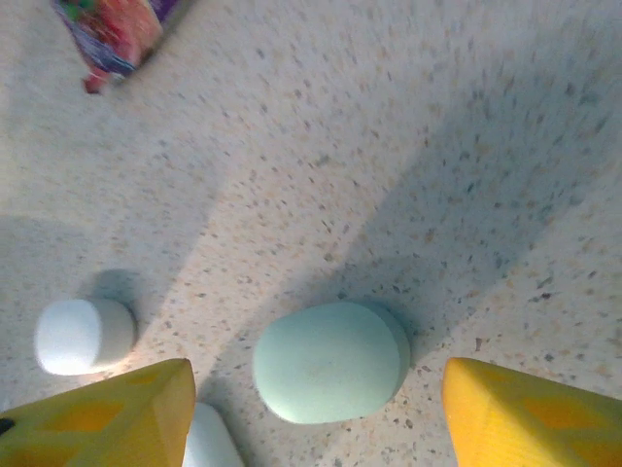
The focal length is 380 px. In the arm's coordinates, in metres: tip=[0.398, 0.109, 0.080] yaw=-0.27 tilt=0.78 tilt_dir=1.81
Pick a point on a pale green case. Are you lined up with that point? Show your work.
Pale green case: pixel (330, 360)
Where the gripper would land if it went straight down: (367, 362)
Gap right in the image: about -0.014 m
Gap up in the image: about 0.000 m
Image right, in the arm's axes = (cos(yaw), sin(yaw)) = (cos(-0.27), sin(-0.27)) = (0.964, -0.267)
Image up, in the arm's axes = (-sin(yaw), cos(yaw)) = (0.267, 0.964)
Move = gap right * image right + gap up * image up = -0.014 * (0.964, -0.267) + 0.000 * (0.267, 0.964) = (-0.013, 0.004) m
Target = tip + move = (0.398, 0.109) + (-0.013, 0.004) = (0.385, 0.113) m
Distance to move = sqrt((-0.013)^2 + 0.004^2) = 0.014 m
Lined up (within 0.02 m)? 0.014 < 0.02, so yes
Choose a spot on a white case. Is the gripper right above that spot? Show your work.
White case: pixel (83, 336)
Where the gripper would land if it went straight down: (367, 362)
Gap right in the image: about -0.154 m
Gap up in the image: about 0.006 m
Image right, in the arm's axes = (cos(yaw), sin(yaw)) = (cos(-0.27), sin(-0.27)) = (0.964, -0.267)
Image up, in the arm's axes = (-sin(yaw), cos(yaw)) = (0.267, 0.964)
Move = gap right * image right + gap up * image up = -0.154 * (0.964, -0.267) + 0.006 * (0.267, 0.964) = (-0.147, 0.047) m
Target = tip + move = (0.398, 0.109) + (-0.147, 0.047) = (0.251, 0.156) m
Distance to move = sqrt((-0.147)^2 + 0.047^2) = 0.154 m
Lined up (within 0.02 m)? 0.154 >= 0.02, so no
